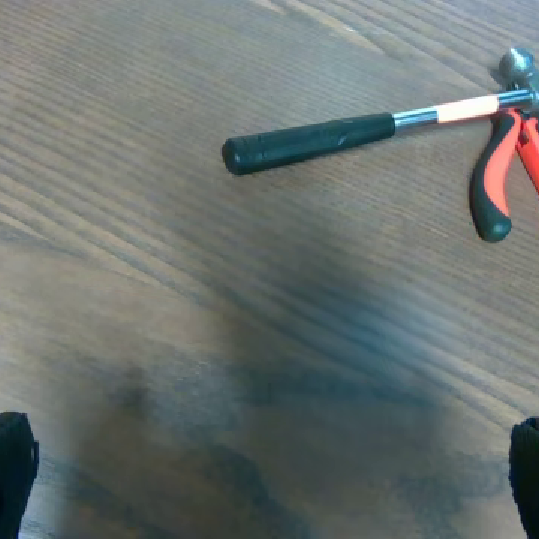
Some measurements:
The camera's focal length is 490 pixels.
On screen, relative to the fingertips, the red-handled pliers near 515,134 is higher.
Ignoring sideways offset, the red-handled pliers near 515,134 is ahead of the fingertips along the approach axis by 17.9 centimetres.
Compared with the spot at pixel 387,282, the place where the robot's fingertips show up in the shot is lower.
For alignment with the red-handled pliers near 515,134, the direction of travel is right.
